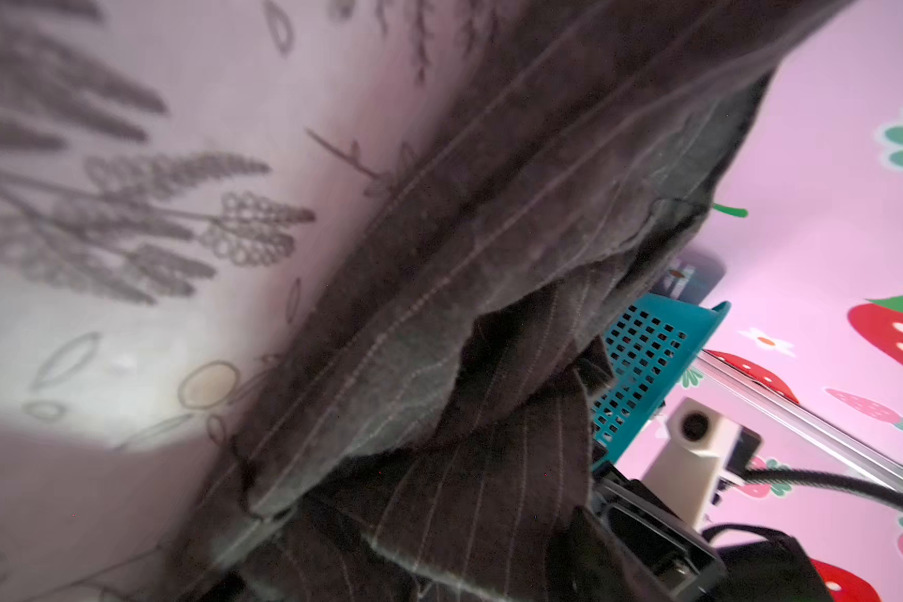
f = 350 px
required lateral move for the teal basket at (663, 330): right
the teal basket at (663, 330) forward offset from fingertips along the approach axis: 26 centimeters
